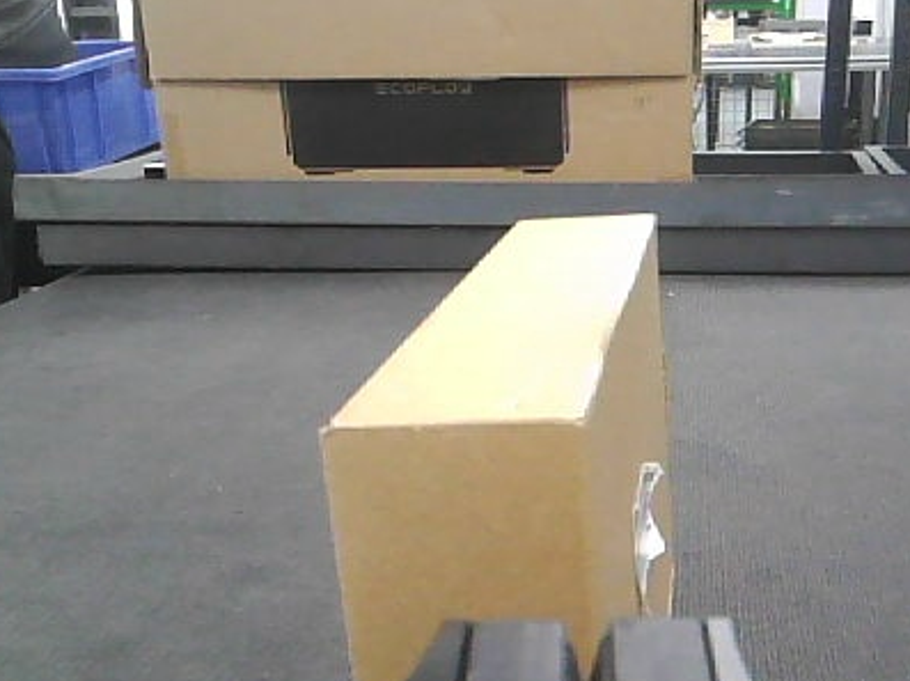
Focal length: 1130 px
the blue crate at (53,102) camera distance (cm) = 159
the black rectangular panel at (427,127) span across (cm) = 7
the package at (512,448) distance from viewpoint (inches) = 8
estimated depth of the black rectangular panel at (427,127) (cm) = 97
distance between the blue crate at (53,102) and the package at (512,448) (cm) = 160
